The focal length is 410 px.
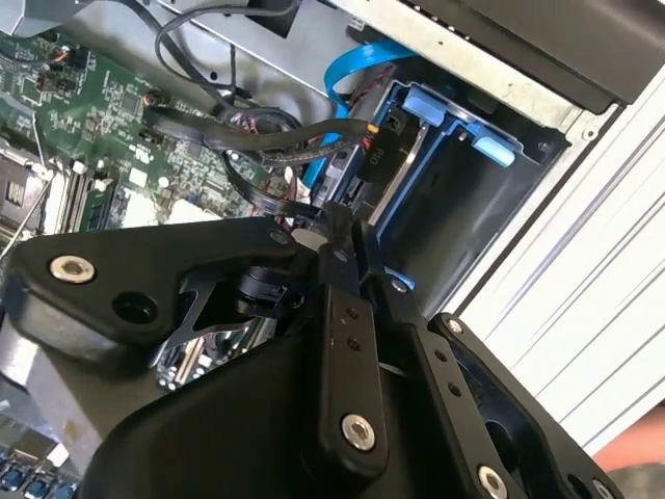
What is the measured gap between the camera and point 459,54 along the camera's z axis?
13.9 centimetres

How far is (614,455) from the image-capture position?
518 millimetres

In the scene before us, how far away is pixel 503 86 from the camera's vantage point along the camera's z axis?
0.14 meters

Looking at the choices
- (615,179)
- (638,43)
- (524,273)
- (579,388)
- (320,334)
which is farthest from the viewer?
(579,388)

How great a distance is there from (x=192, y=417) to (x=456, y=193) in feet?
0.71

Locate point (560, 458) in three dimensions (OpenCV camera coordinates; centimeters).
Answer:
(4.7, 4.3, 8.2)

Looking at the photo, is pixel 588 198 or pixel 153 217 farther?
pixel 153 217

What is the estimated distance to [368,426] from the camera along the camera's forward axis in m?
0.07

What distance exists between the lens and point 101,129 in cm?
32.6

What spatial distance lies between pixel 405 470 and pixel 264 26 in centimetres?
21.0

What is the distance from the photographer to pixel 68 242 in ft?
0.25

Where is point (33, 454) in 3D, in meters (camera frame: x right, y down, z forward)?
(-0.246, 0.171, 0.336)

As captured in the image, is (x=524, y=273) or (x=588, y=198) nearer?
(x=588, y=198)

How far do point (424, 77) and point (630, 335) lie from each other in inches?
12.63

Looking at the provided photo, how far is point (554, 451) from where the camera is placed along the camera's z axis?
84 mm

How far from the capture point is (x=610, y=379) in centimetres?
36.9

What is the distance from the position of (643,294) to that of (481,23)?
1.001 ft
